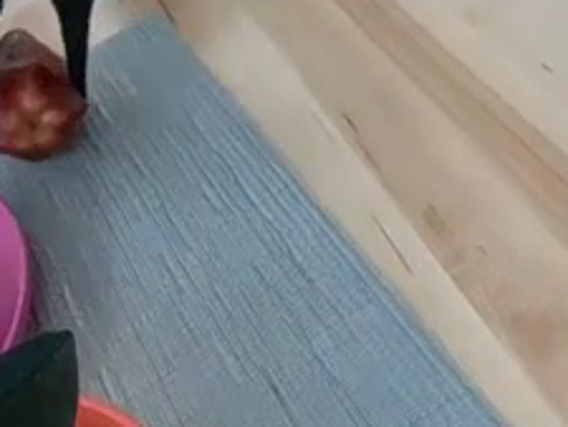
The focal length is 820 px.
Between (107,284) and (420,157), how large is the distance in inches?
6.17

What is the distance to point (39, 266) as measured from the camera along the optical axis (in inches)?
15.89

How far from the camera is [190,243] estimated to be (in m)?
0.383

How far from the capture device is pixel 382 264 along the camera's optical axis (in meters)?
0.346

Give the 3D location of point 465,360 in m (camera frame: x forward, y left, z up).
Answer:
(0.308, -0.068, -0.055)

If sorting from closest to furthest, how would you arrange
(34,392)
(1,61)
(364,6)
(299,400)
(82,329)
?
(34,392)
(299,400)
(82,329)
(1,61)
(364,6)

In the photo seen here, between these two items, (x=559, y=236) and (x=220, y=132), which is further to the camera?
(x=220, y=132)

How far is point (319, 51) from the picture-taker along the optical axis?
0.443 m

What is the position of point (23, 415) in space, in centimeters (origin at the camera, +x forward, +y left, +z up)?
(8.7, 2.8, -2.2)

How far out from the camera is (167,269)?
1.239ft

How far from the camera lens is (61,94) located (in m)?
0.412

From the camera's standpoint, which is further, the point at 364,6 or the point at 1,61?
the point at 364,6

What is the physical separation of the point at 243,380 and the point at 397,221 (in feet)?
0.313

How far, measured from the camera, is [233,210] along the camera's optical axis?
38.9 centimetres

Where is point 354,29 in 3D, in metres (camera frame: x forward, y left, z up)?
(0.445, -0.038, 0.100)

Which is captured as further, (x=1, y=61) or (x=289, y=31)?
(x=289, y=31)

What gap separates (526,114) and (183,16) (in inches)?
8.92

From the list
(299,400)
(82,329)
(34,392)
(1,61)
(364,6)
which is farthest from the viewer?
(364,6)

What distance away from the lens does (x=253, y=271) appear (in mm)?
362

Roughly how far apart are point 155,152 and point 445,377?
201 mm

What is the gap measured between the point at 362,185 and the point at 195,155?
0.094m

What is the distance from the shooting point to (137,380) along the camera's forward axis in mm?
344

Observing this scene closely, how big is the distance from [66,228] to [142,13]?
0.550ft
